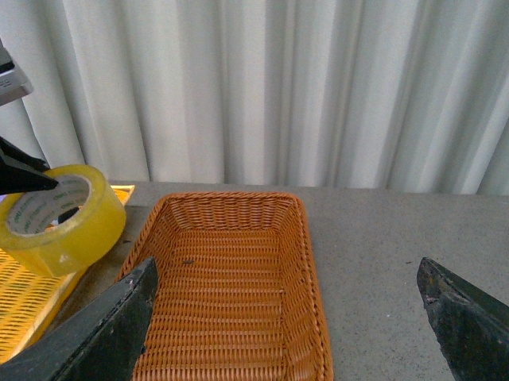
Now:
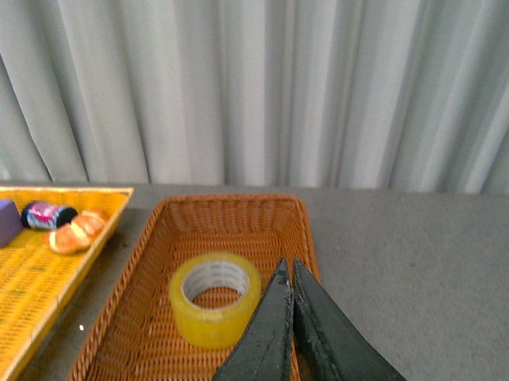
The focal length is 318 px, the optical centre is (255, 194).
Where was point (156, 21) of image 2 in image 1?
[158, 20]
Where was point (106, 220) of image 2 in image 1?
hidden
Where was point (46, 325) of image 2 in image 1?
[48, 315]
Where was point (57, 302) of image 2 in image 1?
[59, 293]
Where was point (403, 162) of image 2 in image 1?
[401, 162]
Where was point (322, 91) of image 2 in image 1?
[321, 91]
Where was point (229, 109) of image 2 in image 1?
[229, 108]
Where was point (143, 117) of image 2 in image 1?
[145, 116]
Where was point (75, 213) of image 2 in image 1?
[77, 209]
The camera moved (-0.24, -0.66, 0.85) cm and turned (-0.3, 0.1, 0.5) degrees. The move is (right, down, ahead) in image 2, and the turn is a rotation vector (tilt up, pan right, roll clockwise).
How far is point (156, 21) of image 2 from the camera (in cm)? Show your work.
In image 1: (158, 20)
Lens distortion: small
With the camera's turn undone = (158, 20) rotated by (0.3, -0.1, -0.5) degrees = (156, 19)
Parallax in y = 19 - 21 = -2 px, too small to triangulate
Depth: about 54.8 cm
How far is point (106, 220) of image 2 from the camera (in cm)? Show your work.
In image 1: hidden, so can't triangulate
Depth: about 53.0 cm
